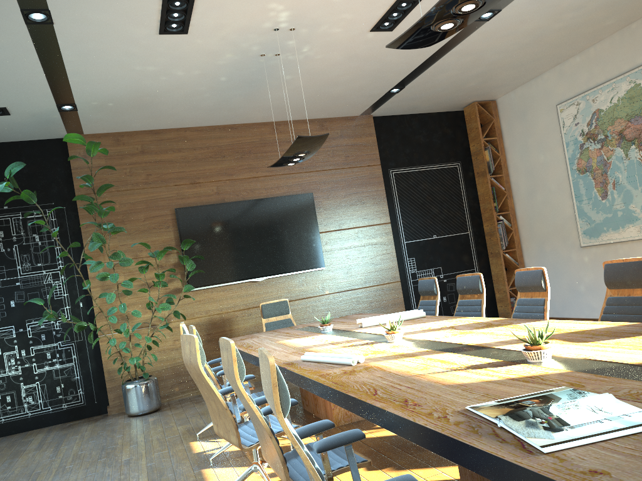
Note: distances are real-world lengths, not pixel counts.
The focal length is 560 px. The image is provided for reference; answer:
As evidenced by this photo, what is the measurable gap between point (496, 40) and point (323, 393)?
528cm

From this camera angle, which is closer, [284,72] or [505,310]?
[284,72]

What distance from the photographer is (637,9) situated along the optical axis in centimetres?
623

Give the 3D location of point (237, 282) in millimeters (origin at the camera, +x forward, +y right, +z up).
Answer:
(7842, -1182, -226)

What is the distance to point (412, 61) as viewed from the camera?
6692 millimetres

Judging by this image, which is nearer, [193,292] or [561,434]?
[561,434]

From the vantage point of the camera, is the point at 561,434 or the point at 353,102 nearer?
the point at 561,434

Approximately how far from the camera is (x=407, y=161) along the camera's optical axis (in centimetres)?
905

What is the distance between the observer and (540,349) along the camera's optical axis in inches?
101

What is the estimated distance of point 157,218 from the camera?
762cm

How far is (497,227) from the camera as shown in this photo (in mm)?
8937

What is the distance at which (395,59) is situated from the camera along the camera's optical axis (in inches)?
257

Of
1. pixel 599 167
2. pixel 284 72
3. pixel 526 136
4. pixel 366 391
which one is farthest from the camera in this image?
pixel 526 136

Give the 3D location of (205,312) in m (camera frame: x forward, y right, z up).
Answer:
(7.75, -1.61, -0.64)

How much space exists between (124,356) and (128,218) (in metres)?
1.86

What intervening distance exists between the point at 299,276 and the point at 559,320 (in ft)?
16.2

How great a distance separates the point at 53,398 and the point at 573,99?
7.99 meters

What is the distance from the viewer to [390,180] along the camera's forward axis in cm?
893

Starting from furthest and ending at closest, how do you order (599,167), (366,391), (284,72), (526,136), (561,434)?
(526,136)
(599,167)
(284,72)
(366,391)
(561,434)

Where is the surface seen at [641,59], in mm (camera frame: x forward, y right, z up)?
(6614, 3812, 2467)

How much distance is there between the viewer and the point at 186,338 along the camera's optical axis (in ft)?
11.6

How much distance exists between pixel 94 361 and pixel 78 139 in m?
2.91

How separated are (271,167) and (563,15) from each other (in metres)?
3.59
